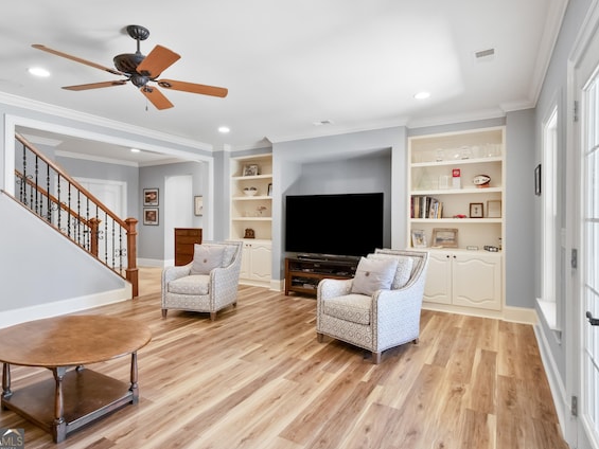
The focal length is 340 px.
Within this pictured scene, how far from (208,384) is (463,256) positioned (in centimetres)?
324

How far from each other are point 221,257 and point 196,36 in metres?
2.55

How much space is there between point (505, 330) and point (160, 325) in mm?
3639

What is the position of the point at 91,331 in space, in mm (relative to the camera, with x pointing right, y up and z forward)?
(-1297, -670, 2123)

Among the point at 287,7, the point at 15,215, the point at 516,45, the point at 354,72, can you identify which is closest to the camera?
the point at 287,7

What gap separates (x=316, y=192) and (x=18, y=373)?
4.28 meters

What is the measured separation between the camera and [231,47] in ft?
8.43

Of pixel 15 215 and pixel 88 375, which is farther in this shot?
pixel 15 215

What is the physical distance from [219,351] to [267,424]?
1.16 m

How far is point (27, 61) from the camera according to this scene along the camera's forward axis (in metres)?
2.80

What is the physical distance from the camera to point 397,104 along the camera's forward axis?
3.83 m

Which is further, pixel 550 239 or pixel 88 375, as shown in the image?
pixel 550 239

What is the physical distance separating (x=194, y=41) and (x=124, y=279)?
360 cm

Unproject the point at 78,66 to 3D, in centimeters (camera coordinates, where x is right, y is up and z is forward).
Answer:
(-185, 133, 286)

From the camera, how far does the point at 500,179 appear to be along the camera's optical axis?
4260 millimetres

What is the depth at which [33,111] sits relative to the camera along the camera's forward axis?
149 inches

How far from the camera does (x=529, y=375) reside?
102 inches

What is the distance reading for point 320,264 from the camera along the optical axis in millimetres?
4960

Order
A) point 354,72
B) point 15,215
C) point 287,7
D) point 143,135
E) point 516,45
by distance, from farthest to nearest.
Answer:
point 143,135, point 15,215, point 354,72, point 516,45, point 287,7

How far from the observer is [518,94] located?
355 centimetres

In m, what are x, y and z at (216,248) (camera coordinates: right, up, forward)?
(-1.05, -0.30, 4.31)

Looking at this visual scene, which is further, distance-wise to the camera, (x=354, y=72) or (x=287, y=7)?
(x=354, y=72)

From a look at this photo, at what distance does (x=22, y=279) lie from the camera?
12.1ft
